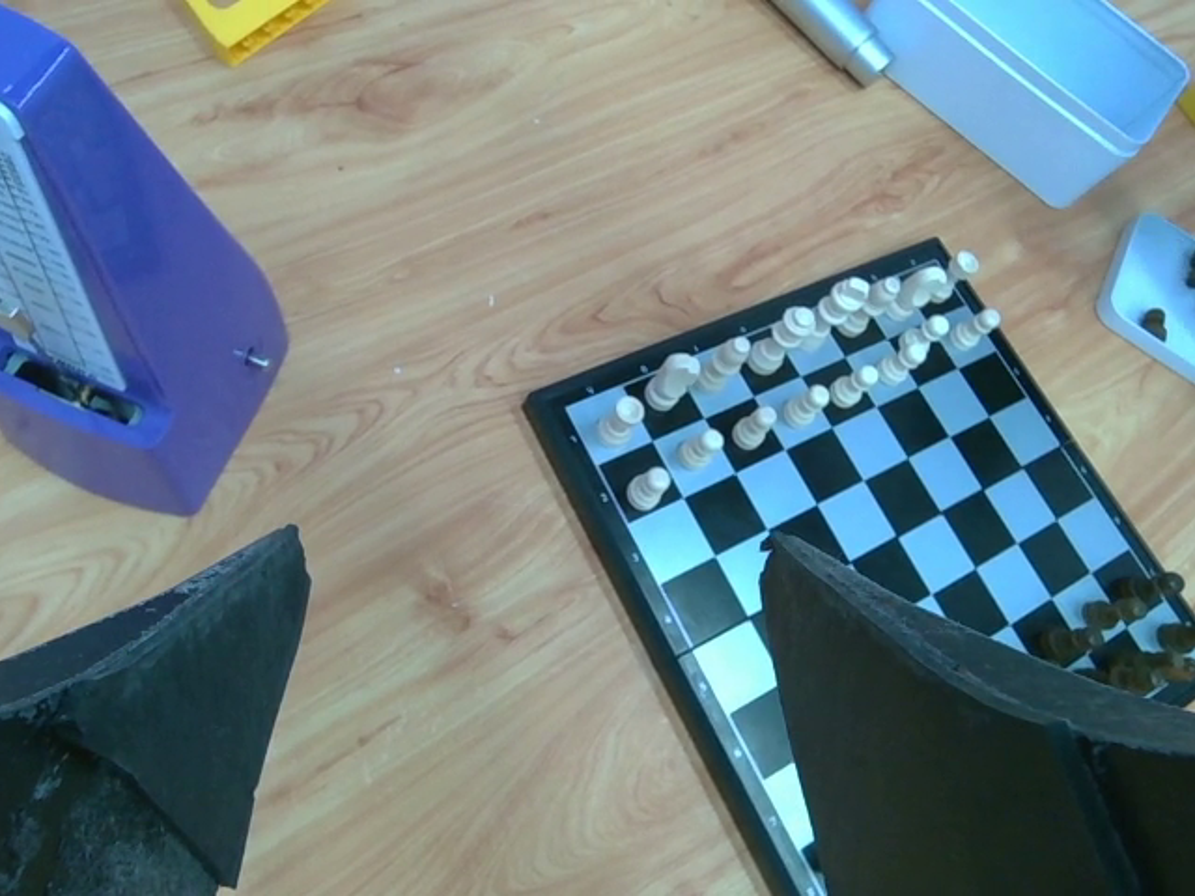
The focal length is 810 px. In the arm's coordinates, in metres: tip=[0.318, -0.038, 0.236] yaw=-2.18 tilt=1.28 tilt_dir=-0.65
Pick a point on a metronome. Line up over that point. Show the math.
Metronome: at (122, 359)
Spot straight below the gripper: (456, 683)
Error right in the picture ~ -0.127 m
Error up in the picture ~ 0.094 m
Picture right, in the arm's axes = (cos(yaw), sin(yaw)) = (cos(-2.18), sin(-2.18)) = (-0.572, -0.820)
Picture up, in the arm's axes = (-sin(yaw), cos(yaw)) = (0.820, -0.572)
Move = error right * picture right + error up * picture up = -0.127 * (-0.572, -0.820) + 0.094 * (0.820, -0.572) = (0.150, 0.050) m
Target = tip + move = (0.318, -0.038) + (0.150, 0.050) = (0.468, 0.012) m
Length of the move = sqrt(0.150**2 + 0.050**2) = 0.158 m
Lined up before the move (within 0.02 m)? 0.158 >= 0.02, so no
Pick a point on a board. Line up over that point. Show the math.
Board: at (936, 480)
Spot straight below the gripper: (456, 683)
Error right in the picture ~ 0.246 m
Error up in the picture ~ 0.107 m
Picture right, in the arm's axes = (cos(yaw), sin(yaw)) = (cos(-2.18), sin(-2.18)) = (-0.572, -0.820)
Picture up, in the arm's axes = (-sin(yaw), cos(yaw)) = (0.820, -0.572)
Move = error right * picture right + error up * picture up = 0.246 * (-0.572, -0.820) + 0.107 * (0.820, -0.572) = (-0.053, -0.263) m
Target = tip + move = (0.318, -0.038) + (-0.053, -0.263) = (0.265, -0.301) m
Length of the move = sqrt((-0.053)**2 + (-0.263)**2) = 0.268 m
Lined up before the move (within 0.02 m)? 0.268 >= 0.02, so no
